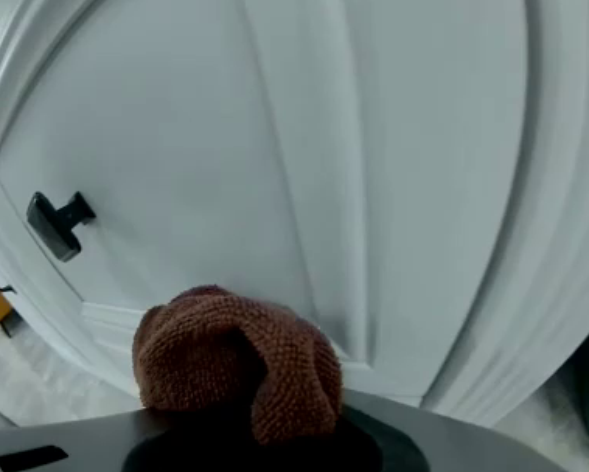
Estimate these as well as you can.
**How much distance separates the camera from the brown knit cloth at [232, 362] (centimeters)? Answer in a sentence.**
From where the picture was taken, the brown knit cloth at [232, 362] is about 6.8 centimeters away.

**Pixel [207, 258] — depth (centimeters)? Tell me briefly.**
Along the camera's viewing axis, pixel [207, 258] is 9.1 centimeters out.

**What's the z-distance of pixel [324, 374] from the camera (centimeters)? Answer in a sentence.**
In this image, the depth of pixel [324, 374] is roughly 6.9 centimeters.

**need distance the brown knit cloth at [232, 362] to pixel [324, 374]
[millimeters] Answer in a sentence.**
Going straight from the brown knit cloth at [232, 362] to pixel [324, 374] covers 31 millimeters.

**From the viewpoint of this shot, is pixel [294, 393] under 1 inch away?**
No.

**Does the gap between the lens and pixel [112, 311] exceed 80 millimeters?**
Yes.

